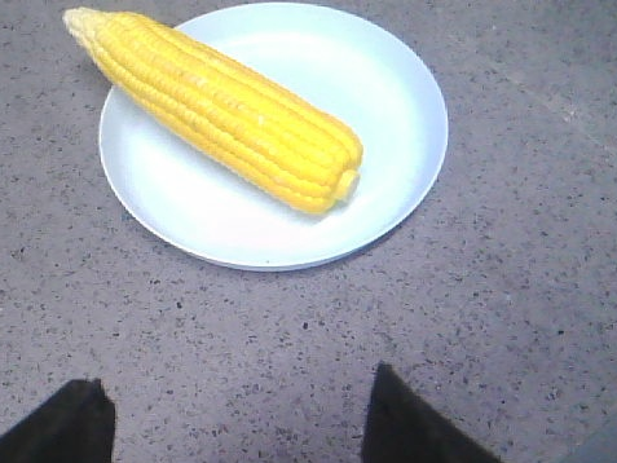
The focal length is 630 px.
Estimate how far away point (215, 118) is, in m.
0.305
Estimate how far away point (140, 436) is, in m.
0.278
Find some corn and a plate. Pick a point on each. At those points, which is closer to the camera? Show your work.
Corn: pixel (254, 126), depth ≈ 29.8 cm
Plate: pixel (329, 54), depth ≈ 37.9 cm
Compare the depths: 29.8 < 37.9
Closer to the camera: corn
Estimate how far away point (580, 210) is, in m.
0.323
